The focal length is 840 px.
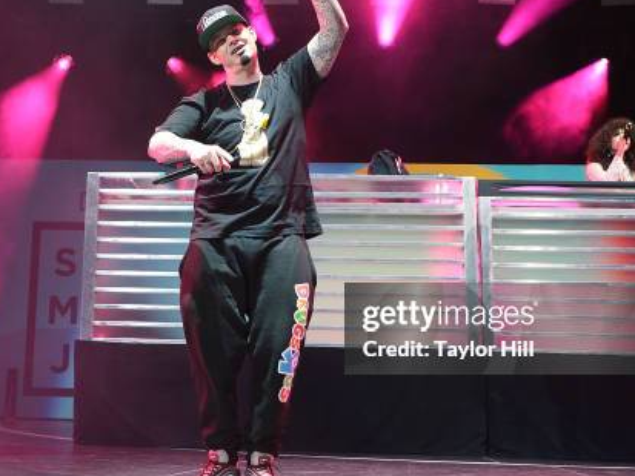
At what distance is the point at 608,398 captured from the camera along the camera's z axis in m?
3.89

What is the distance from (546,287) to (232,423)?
6.61ft

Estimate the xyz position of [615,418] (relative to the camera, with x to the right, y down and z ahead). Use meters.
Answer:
(1.32, 0.80, 3.87)

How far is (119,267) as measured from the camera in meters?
5.66

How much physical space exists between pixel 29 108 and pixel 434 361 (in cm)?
438

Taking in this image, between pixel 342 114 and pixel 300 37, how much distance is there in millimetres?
695

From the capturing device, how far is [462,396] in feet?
12.8

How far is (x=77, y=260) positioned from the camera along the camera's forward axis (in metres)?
6.52

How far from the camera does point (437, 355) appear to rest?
394cm

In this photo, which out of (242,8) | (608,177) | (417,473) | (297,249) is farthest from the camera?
(242,8)

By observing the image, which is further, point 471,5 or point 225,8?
point 471,5

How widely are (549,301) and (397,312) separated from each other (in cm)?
73

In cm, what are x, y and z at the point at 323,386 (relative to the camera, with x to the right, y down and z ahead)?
(3, 68, 391)

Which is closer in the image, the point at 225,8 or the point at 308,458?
the point at 225,8

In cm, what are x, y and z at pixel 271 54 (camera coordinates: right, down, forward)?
(-37, -147, 673)

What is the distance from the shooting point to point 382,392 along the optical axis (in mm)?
3909

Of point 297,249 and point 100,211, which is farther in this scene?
point 100,211

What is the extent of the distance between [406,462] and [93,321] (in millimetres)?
1624

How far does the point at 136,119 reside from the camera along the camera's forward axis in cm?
673

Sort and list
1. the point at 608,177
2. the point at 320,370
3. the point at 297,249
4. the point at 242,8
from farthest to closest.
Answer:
the point at 242,8
the point at 608,177
the point at 320,370
the point at 297,249

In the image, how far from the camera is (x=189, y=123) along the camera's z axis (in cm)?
273

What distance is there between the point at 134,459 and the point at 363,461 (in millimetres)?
966

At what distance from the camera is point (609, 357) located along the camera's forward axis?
13.0ft
